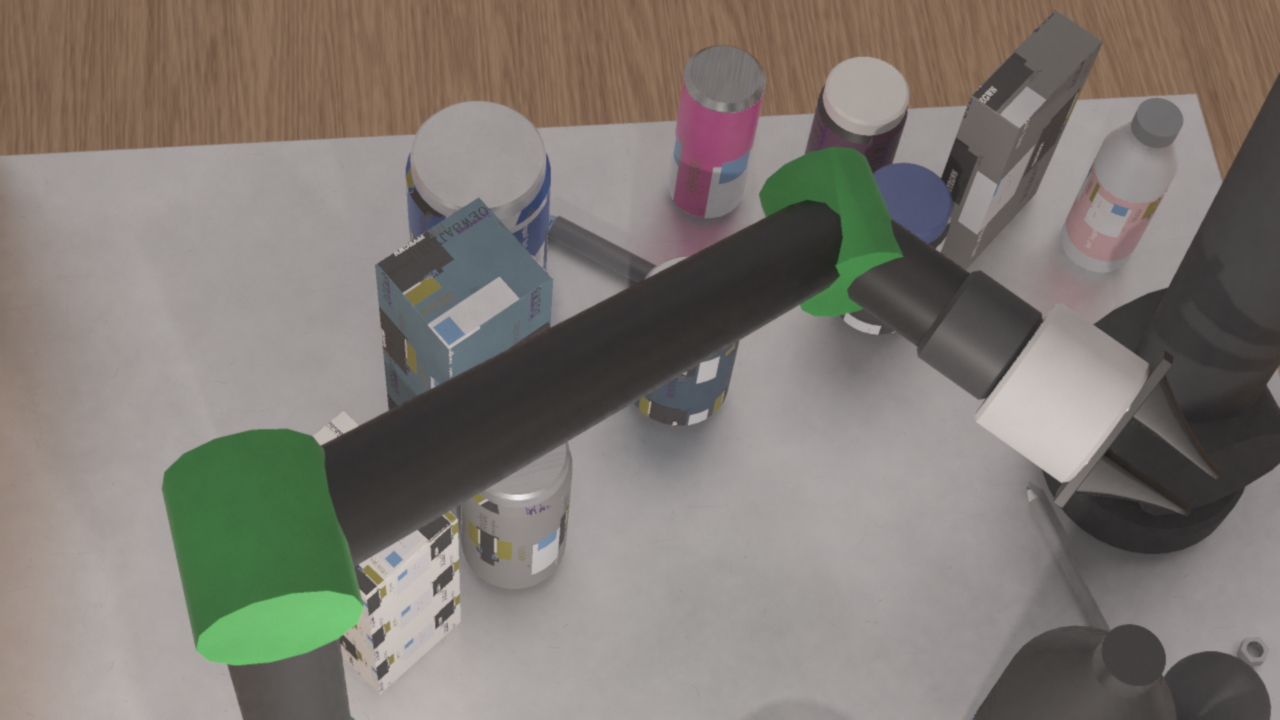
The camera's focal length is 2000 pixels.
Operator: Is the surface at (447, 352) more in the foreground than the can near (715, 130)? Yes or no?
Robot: Yes
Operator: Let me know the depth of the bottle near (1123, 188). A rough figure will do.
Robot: 4 ft
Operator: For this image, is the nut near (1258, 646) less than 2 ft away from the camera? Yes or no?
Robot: No
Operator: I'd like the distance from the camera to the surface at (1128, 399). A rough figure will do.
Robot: 3 ft
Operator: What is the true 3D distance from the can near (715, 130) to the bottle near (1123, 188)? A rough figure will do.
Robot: 1 ft
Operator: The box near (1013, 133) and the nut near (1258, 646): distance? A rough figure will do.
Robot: 1 ft
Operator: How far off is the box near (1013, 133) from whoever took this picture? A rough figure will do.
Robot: 4 ft
